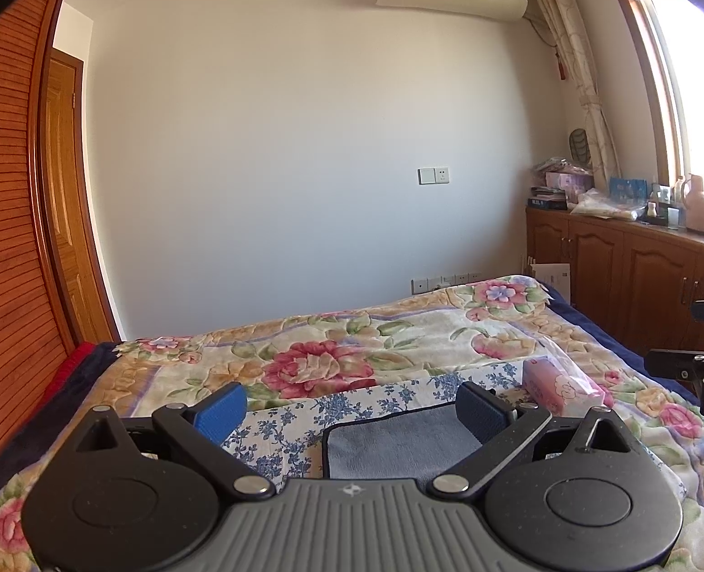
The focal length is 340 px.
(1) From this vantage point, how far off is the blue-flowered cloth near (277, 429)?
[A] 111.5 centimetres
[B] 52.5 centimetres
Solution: B
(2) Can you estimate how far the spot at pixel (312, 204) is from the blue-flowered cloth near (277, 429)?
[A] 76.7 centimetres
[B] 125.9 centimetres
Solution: B
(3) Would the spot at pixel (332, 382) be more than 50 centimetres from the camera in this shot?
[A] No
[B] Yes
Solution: B
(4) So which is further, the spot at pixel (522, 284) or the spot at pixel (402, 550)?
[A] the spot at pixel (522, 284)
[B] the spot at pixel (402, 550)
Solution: A
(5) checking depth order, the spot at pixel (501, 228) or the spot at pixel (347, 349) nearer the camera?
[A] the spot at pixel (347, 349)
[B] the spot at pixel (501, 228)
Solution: A
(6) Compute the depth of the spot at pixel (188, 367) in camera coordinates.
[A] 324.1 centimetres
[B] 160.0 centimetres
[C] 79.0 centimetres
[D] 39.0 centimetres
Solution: C
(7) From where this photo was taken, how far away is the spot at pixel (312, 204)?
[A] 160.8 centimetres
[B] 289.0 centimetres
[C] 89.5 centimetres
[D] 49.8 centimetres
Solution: A
